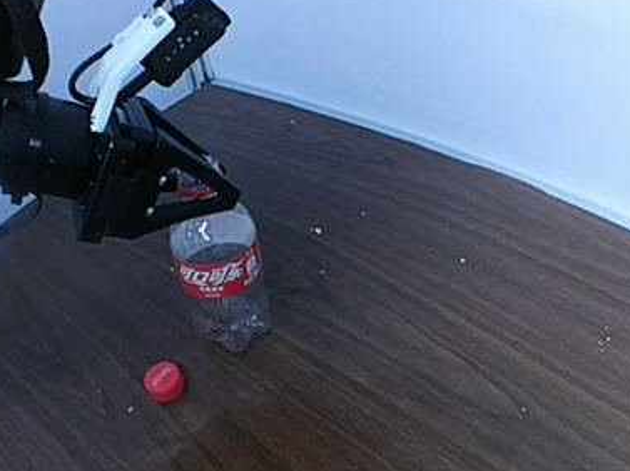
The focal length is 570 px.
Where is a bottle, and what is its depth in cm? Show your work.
Pixel: (213, 246)
Edge pixels: (187, 294), (263, 270)
Span in pixels = √((263 − 187)² + (294 − 270)²) = 80 px
Physical span ≈ 5.7 cm
Depth = focal length × physical span / span in pixels = 570 × 5.7 / 80 = 40.6 cm
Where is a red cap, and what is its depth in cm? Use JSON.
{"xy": [164, 379], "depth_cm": 42.6}
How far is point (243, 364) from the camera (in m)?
0.442
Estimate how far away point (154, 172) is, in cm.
30.5
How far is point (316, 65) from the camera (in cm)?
66.2
